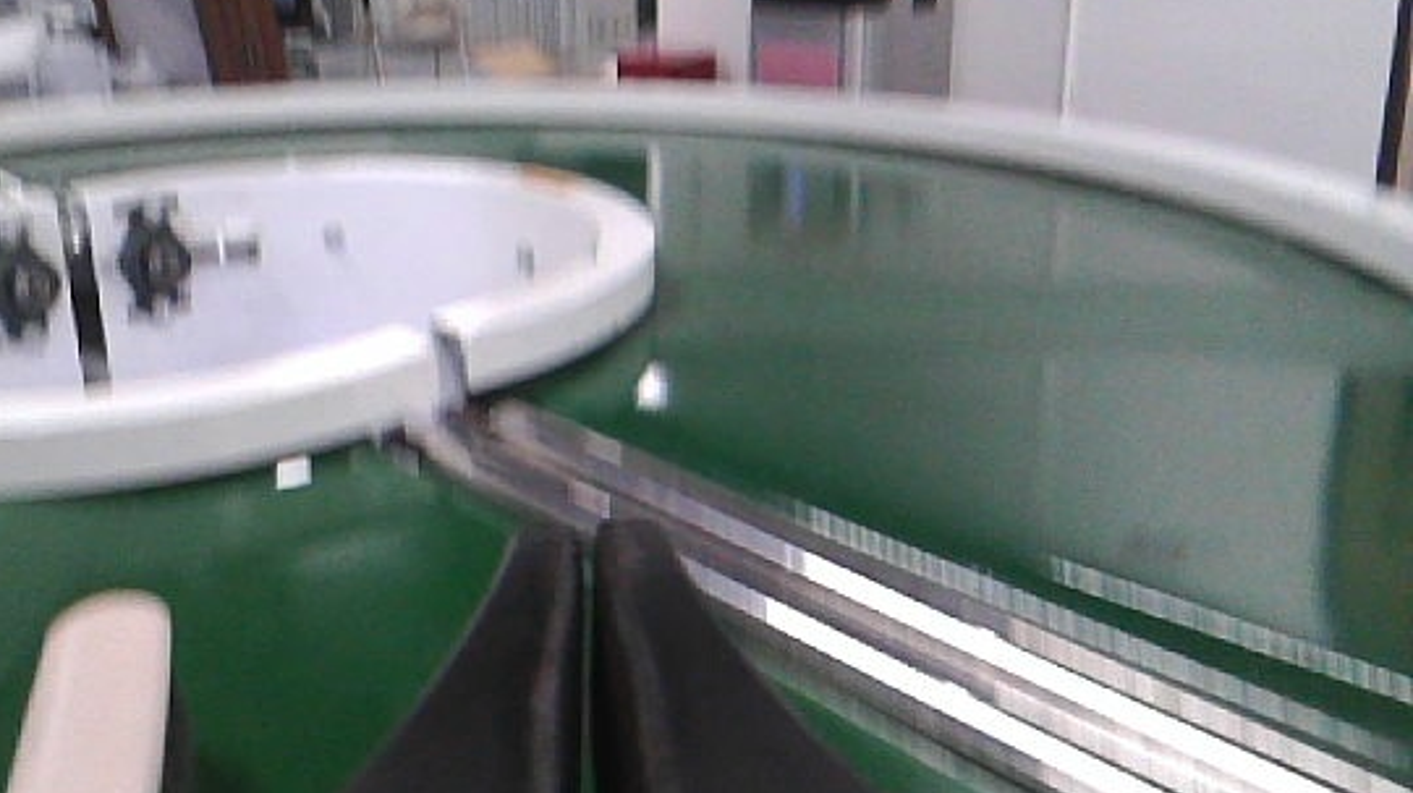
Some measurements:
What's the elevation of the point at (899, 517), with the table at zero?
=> Around 0.0 centimeters
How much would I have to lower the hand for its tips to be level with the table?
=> Around 20.4 centimeters
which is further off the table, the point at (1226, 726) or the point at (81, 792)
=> The point at (81, 792)
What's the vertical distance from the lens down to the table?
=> Around 26.9 centimeters
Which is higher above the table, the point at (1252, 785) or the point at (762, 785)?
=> The point at (762, 785)
